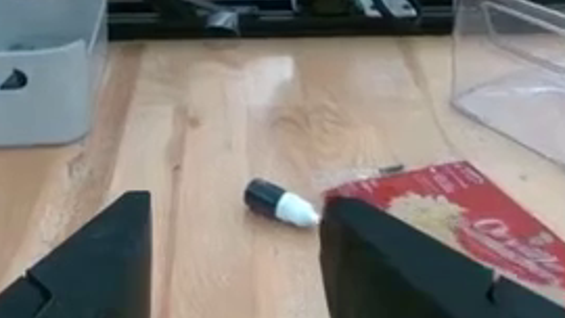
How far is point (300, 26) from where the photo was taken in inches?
25.57

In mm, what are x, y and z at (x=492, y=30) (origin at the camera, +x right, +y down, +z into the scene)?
(141, -89, 488)

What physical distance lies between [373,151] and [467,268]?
416 mm

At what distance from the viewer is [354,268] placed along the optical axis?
9.4 cm

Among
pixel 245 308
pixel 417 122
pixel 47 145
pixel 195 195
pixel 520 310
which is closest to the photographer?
pixel 520 310

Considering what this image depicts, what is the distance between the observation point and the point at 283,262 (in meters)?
0.399

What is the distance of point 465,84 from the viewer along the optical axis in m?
0.536

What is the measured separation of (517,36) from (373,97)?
4.96 inches

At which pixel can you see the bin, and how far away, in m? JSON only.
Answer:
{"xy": [5, 67], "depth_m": 0.440}

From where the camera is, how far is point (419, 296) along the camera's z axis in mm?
76

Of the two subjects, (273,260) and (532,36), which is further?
(532,36)

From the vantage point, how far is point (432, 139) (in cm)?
51.2

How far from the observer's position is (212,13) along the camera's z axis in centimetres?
63.9

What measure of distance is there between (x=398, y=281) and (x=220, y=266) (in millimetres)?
319

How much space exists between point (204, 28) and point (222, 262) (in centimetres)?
30.6

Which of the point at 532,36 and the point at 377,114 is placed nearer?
the point at 532,36

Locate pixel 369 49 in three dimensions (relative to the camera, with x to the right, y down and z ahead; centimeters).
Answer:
(7.7, -10.2, 63.8)

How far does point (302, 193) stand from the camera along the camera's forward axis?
0.453m
